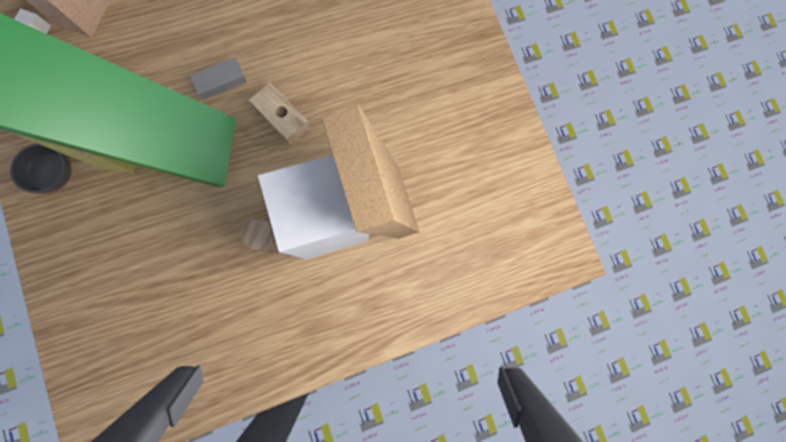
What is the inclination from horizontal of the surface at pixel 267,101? 0 deg.
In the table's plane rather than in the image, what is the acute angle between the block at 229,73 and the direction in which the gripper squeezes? 27 deg.
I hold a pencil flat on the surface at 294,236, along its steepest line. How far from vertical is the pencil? 90 deg.
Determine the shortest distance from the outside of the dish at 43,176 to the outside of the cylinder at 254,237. 24.5 cm.
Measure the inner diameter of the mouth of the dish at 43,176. 5.7 cm.
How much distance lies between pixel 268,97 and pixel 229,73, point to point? 6.8 cm.
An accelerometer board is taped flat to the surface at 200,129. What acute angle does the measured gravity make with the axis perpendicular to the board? 52 deg.
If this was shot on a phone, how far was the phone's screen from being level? 9 deg.
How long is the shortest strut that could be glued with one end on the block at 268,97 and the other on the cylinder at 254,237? 11.3 cm.
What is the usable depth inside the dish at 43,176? 1.7 cm.
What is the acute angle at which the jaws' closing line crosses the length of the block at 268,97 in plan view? 45 deg.
